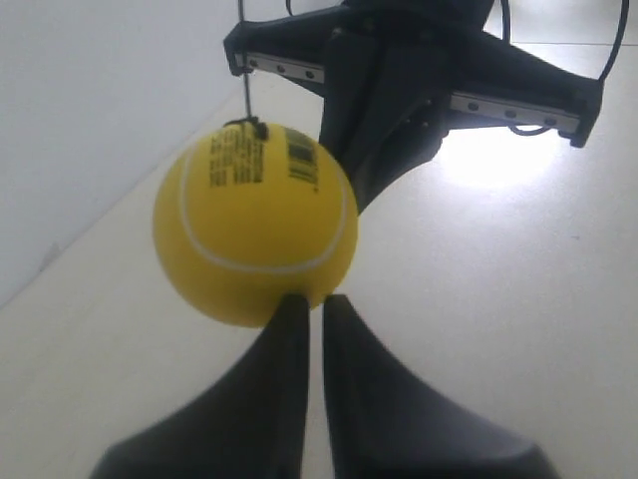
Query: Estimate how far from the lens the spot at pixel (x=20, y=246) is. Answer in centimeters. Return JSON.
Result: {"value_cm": 34}
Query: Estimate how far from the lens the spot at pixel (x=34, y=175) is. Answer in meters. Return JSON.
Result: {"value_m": 0.35}
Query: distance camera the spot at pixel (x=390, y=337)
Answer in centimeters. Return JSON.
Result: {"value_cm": 28}
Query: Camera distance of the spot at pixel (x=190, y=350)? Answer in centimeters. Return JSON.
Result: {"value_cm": 29}
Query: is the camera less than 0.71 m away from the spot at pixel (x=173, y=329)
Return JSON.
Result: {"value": true}
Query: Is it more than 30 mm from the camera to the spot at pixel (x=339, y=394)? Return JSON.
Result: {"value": true}
